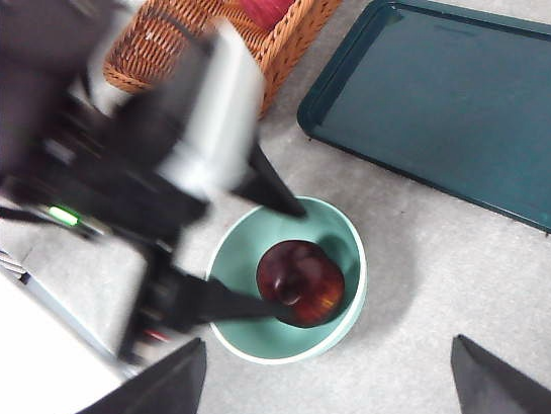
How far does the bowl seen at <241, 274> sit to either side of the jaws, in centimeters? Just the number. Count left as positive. +6.9
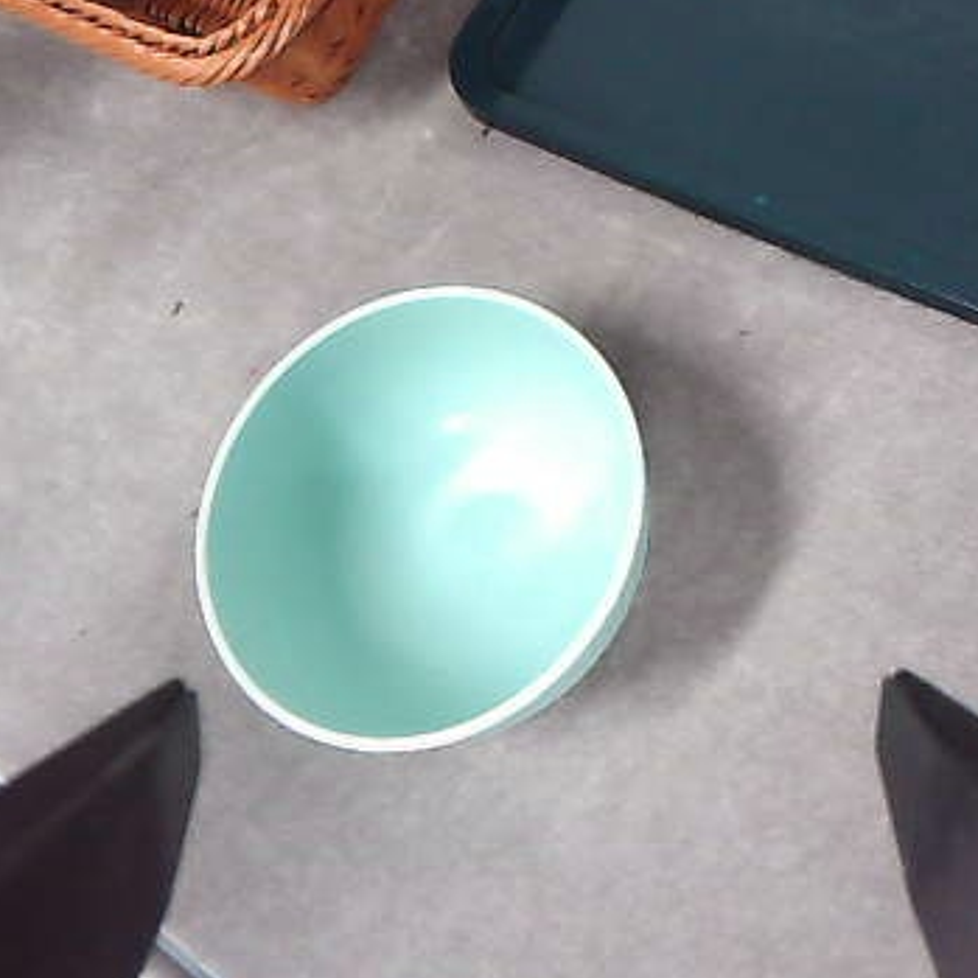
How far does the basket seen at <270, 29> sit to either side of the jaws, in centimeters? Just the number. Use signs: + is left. +8.1
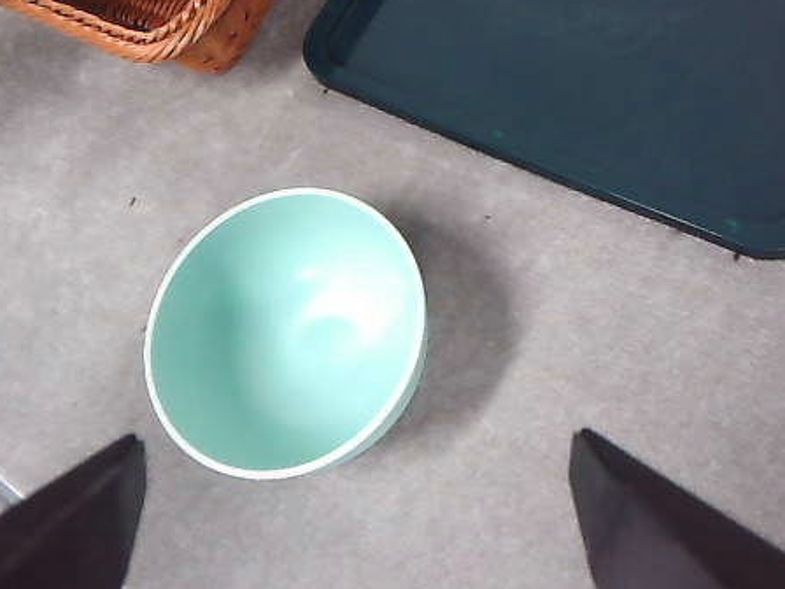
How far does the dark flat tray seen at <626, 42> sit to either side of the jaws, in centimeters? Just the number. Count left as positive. -12.3
